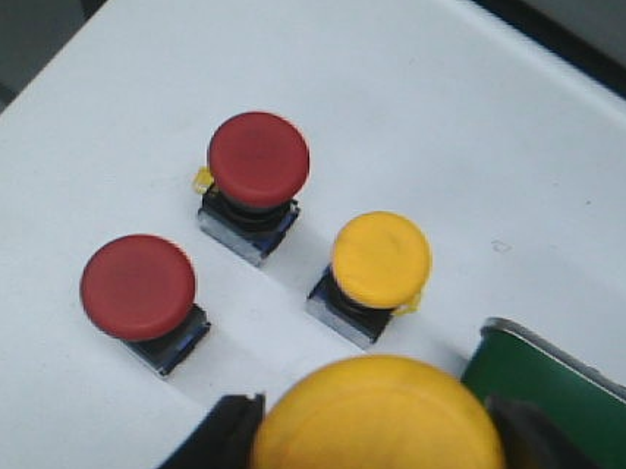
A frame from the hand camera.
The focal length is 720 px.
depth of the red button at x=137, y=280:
24.8 centimetres
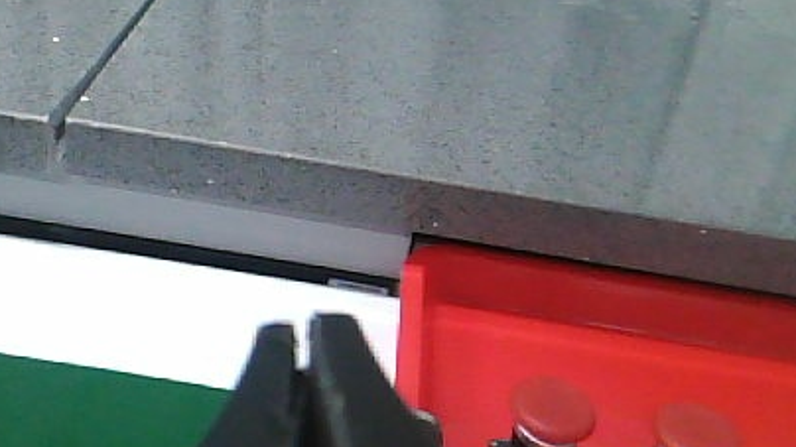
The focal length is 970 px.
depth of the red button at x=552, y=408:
43.1 centimetres
